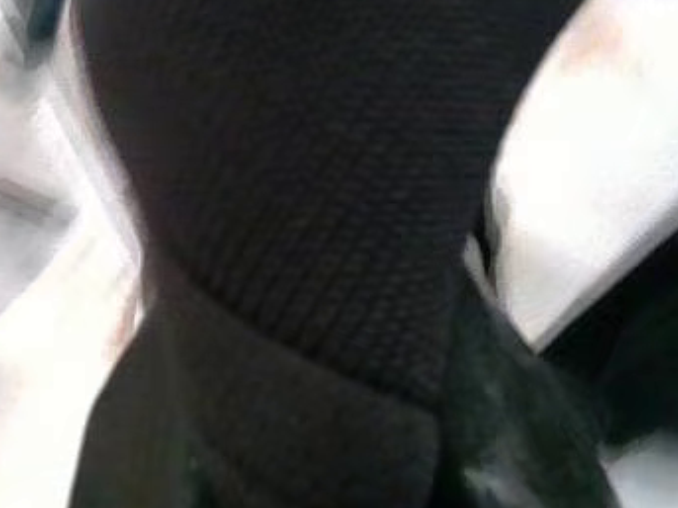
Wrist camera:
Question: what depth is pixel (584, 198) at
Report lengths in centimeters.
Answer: Approximately 85.8 centimeters.

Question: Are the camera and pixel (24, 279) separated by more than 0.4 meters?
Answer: yes

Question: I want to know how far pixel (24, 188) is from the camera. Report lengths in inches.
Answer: 37.8 inches from the camera.

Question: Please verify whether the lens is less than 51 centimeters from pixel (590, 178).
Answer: no

